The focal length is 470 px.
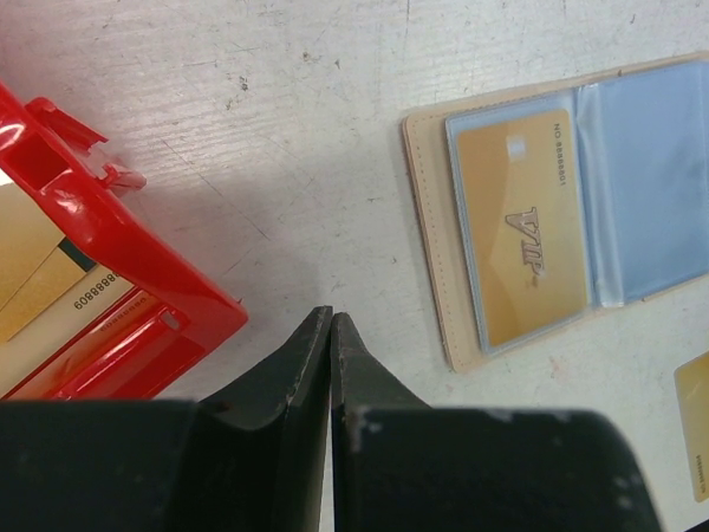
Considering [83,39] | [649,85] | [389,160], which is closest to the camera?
[83,39]

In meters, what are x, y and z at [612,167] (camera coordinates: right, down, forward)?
(0.109, -0.042, 0.196)

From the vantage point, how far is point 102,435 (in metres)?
0.031

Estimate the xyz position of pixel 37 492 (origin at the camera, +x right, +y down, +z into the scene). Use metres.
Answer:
(-0.020, 0.015, 0.029)

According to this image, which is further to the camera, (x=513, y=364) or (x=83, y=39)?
(x=513, y=364)

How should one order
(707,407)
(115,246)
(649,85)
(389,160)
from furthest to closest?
(707,407) > (649,85) > (389,160) > (115,246)

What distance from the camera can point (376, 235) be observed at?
17.7cm

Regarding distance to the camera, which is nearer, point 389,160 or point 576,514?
point 576,514

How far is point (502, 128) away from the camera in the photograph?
17.5 cm

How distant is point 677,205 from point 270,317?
185 mm

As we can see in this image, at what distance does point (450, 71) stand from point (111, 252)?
0.142 meters

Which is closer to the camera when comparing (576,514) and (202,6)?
(576,514)

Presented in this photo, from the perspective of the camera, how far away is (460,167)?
17.2 centimetres

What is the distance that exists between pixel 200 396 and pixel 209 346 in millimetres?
42

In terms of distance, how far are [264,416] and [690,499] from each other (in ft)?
0.954

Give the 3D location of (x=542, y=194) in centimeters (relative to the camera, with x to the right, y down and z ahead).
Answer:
(7.5, -2.8, 18.5)

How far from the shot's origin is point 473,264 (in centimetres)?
18.1

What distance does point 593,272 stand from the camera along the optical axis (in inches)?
7.94

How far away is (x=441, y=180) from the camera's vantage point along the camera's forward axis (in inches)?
6.89

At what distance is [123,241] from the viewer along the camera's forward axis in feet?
0.275

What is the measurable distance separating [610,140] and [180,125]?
0.555 feet

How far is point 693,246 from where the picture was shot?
0.701 ft

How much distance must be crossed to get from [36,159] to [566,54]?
7.61 inches
